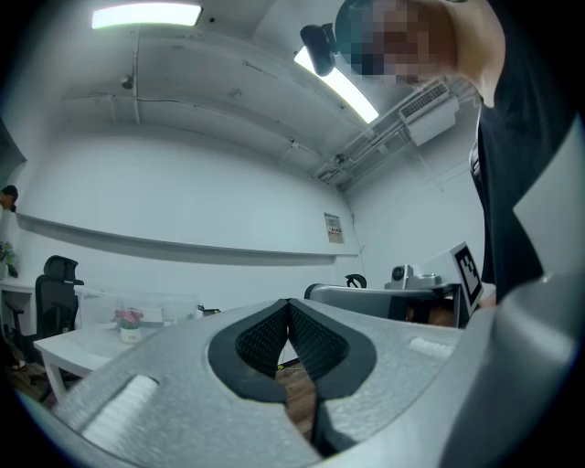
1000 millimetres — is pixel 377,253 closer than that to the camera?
no

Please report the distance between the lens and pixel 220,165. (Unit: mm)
1572

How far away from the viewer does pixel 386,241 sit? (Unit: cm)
210.2

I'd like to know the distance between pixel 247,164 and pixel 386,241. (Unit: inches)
100.1

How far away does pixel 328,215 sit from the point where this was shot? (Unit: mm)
2383

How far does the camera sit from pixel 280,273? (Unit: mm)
1693

